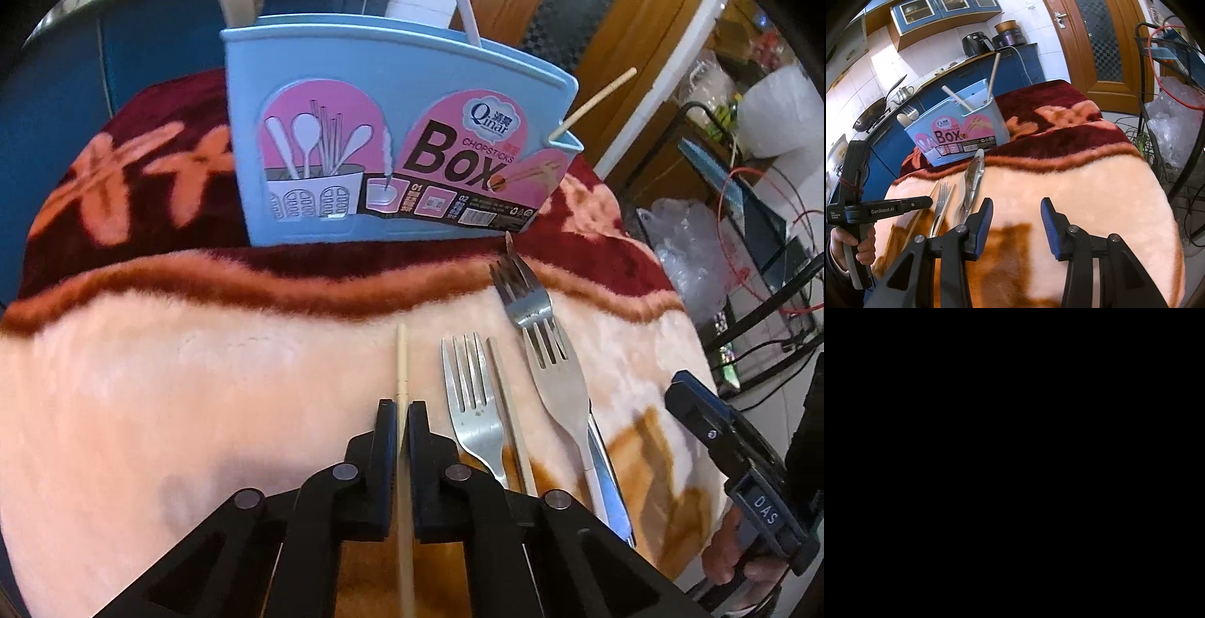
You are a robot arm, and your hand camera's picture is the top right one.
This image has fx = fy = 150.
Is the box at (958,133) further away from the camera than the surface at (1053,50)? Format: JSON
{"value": false}
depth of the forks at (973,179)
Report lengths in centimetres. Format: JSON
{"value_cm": 20.1}
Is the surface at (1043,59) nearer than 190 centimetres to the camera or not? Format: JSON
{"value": true}
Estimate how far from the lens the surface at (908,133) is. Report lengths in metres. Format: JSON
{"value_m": 0.231}
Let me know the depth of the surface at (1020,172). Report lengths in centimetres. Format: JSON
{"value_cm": 18.6}
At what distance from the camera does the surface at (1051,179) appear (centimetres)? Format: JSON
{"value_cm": 16.1}
